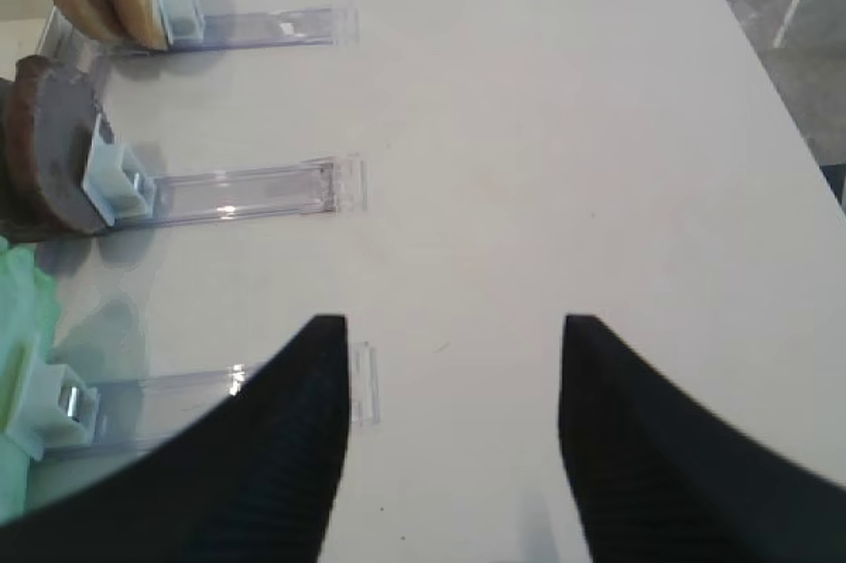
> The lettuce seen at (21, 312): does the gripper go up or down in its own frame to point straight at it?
Down.
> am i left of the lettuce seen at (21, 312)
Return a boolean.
False
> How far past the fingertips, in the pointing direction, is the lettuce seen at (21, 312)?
6.0 inches.
